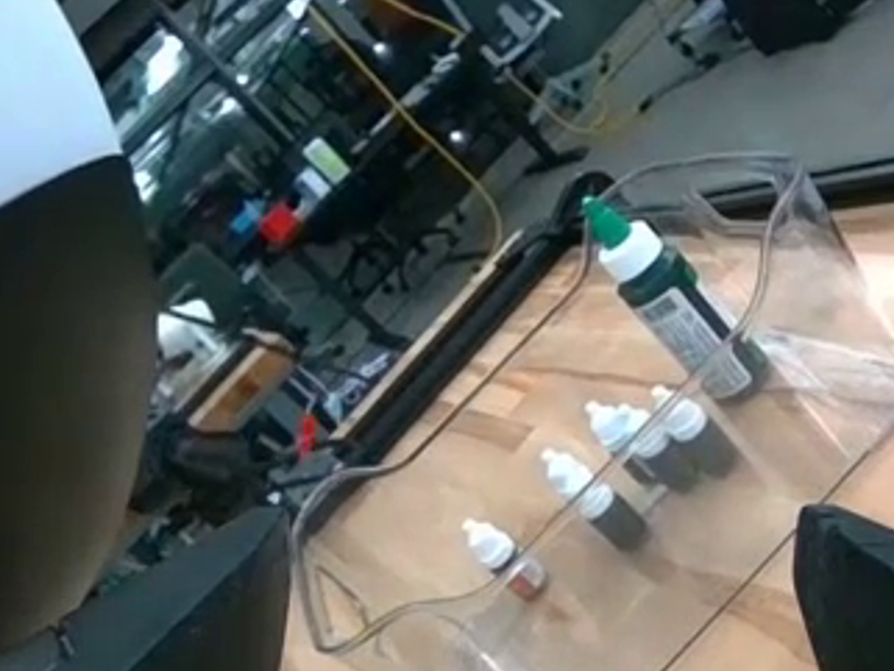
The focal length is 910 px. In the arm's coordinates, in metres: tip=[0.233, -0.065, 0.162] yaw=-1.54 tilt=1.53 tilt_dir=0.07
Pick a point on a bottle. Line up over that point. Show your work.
Bottle: at (678, 307)
Spot straight below the gripper: below the image
Offset right in the image ≈ 0.011 m
Offset up in the image ≈ 0.278 m
Image right, in the arm's axes = (cos(yaw), sin(yaw)) = (cos(-1.54), sin(-1.54)) = (0.031, -1.000)
Image up, in the arm's axes = (-sin(yaw), cos(yaw)) = (1.000, 0.031)
Move = offset right × image right + offset up × image up = 0.011 × (0.031, -1.000) + 0.278 × (1.000, 0.031) = (0.278, -0.002) m
New position = tip + move = (0.233, -0.065) + (0.278, -0.002) = (0.511, -0.067) m
Length of the move = √(0.278² + (-0.002)²) = 0.278 m
Lined up already (within 0.02 m)? 0.278 ≥ 0.02, so no
